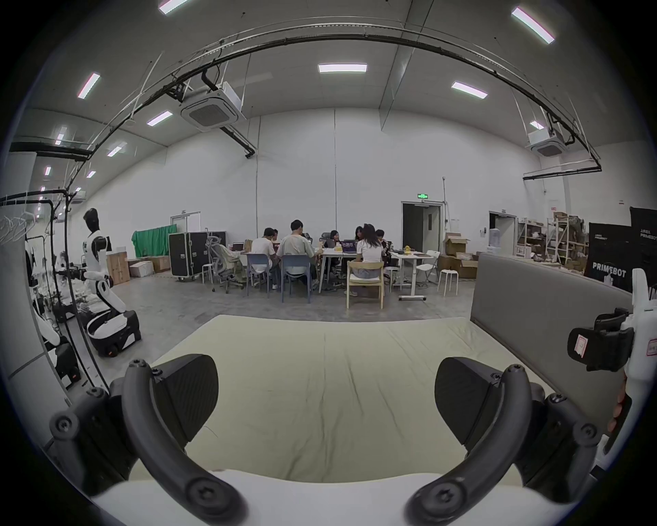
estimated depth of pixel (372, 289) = 3.9 m.
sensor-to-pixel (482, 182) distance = 5.4 m.
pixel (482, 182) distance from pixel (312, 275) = 7.1 m.
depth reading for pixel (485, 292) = 1.0 m.
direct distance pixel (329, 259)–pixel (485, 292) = 3.4 m.
